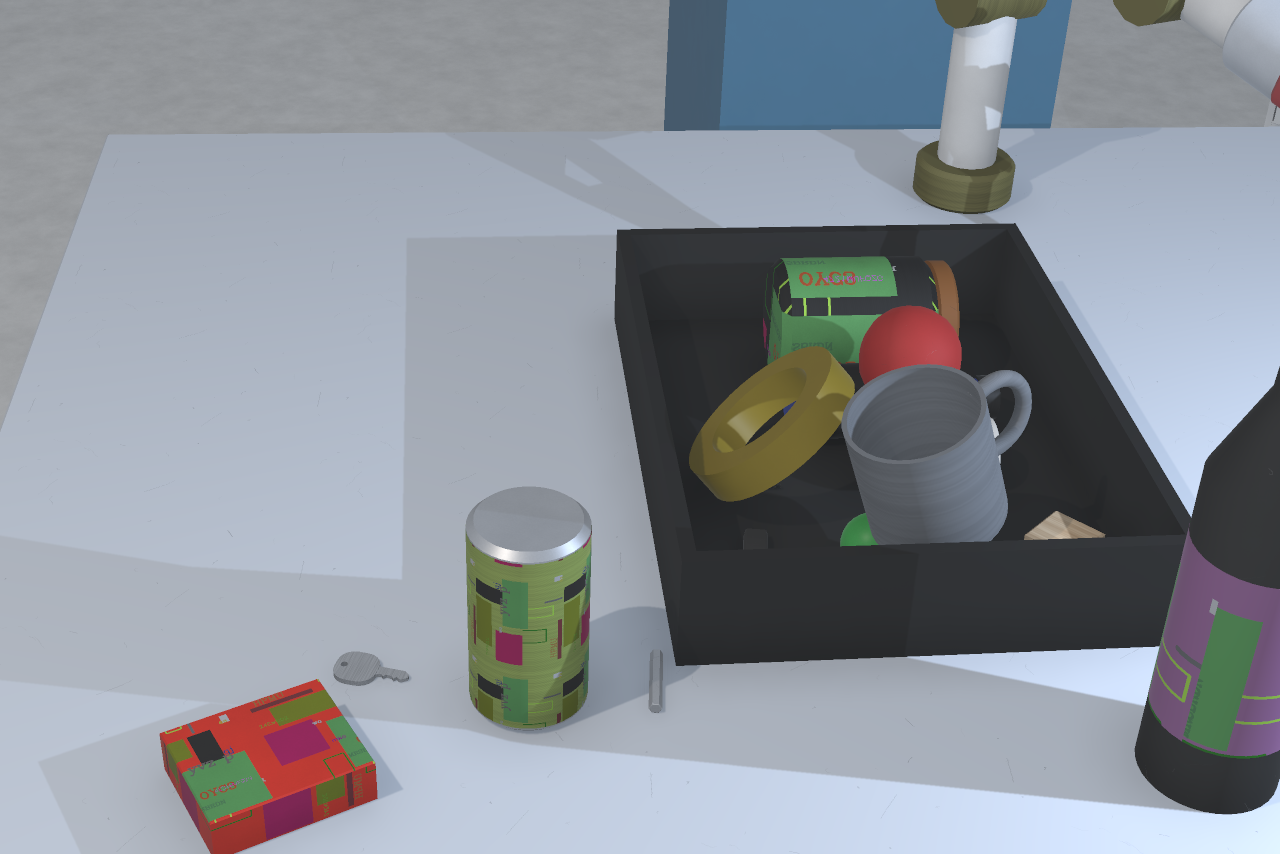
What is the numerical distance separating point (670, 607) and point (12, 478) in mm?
444

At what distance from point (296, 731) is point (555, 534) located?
0.170m

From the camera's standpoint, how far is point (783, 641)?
1041 millimetres

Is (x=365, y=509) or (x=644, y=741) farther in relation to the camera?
(x=365, y=509)

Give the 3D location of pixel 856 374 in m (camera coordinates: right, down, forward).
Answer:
(0.145, -0.035, 1.218)

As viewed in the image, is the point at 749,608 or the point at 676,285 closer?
the point at 749,608

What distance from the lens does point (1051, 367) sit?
1264 mm

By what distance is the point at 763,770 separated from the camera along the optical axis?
0.975 m

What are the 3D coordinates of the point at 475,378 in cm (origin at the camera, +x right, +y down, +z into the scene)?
(-11.7, -3.5, 129.7)

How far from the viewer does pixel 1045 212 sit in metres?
1.553

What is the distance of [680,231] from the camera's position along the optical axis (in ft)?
4.382

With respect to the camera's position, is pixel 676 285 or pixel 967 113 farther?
pixel 967 113

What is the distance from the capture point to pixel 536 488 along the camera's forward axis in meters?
0.975

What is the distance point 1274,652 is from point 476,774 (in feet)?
1.349

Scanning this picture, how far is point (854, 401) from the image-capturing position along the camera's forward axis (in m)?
1.056

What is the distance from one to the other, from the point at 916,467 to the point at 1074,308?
1.512ft

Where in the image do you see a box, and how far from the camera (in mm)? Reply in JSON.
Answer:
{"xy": [268, 768], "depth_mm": 926}

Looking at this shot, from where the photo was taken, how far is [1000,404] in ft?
4.220
